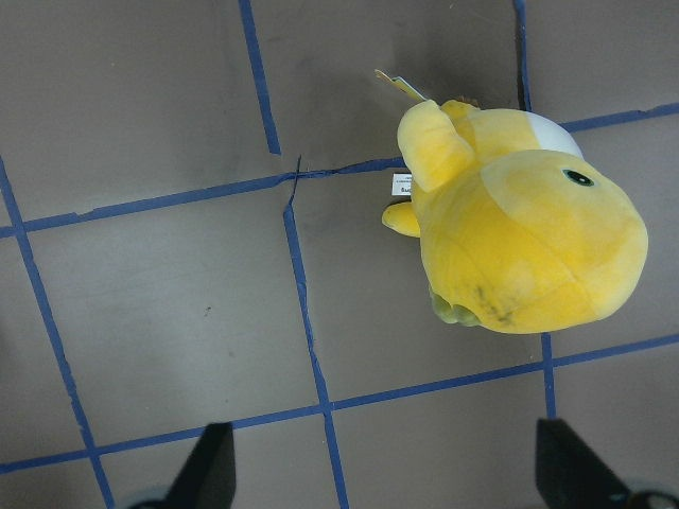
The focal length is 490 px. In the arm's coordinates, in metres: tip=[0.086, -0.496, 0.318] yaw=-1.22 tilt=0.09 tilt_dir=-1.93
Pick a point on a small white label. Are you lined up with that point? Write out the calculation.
Small white label: at (399, 187)
Going straight down, the gripper lands at: (333, 263)
Offset right in the image ≈ 0.063 m
Offset up in the image ≈ 0.071 m
Image right, in the arm's axes = (cos(yaw), sin(yaw)) = (cos(-1.22), sin(-1.22)) = (0.344, -0.939)
Image up, in the arm's axes = (-sin(yaw), cos(yaw)) = (0.939, 0.344)
Move = offset right × image right + offset up × image up = 0.063 × (0.344, -0.939) + 0.071 × (0.939, 0.344) = (0.088, -0.035) m
New position = tip + move = (0.086, -0.496) + (0.088, -0.035) = (0.174, -0.531) m
Length of the move = √(0.088² + (-0.035)²) = 0.095 m
Lined up (within 0.02 m)? 0.095 ≥ 0.02, so no
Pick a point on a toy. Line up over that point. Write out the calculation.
Toy: at (519, 245)
Going straight down, the gripper lands at: (333, 263)
Offset right in the image ≈ 0.090 m
Offset up in the image ≈ 0.045 m
Image right, in the arm's axes = (cos(yaw), sin(yaw)) = (cos(-1.22), sin(-1.22)) = (0.344, -0.939)
Image up, in the arm's axes = (-sin(yaw), cos(yaw)) = (0.939, 0.344)
Move = offset right × image right + offset up × image up = 0.090 × (0.344, -0.939) + 0.045 × (0.939, 0.344) = (0.073, -0.069) m
New position = tip + move = (0.086, -0.496) + (0.073, -0.069) = (0.159, -0.565) m
Length of the move = √(0.073² + (-0.069)²) = 0.100 m
Lined up before the move (within 0.02 m)? 0.100 ≥ 0.02, so no
